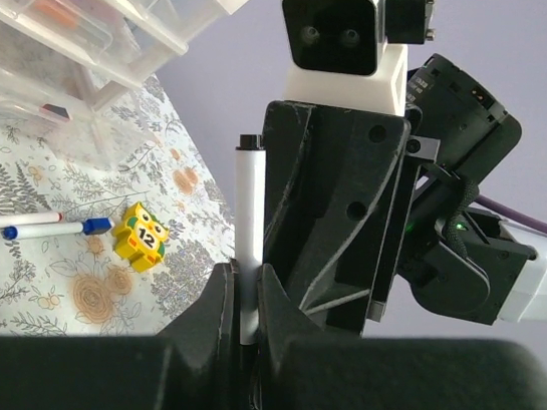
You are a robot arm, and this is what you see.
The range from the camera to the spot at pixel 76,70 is fifty centimetres.
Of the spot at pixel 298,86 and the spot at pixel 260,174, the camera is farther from the spot at pixel 298,86.
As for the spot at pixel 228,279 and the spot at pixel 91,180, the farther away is the spot at pixel 91,180.
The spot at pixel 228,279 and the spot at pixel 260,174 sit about three centimetres from each other.
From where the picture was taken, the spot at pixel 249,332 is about thirteen centimetres away.
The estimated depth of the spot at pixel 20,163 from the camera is thirty-six centimetres.
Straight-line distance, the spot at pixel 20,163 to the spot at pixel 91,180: eight centimetres.
